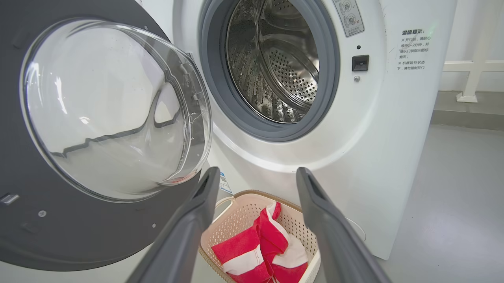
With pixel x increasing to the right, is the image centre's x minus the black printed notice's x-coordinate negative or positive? negative
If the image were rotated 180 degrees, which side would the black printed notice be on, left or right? left
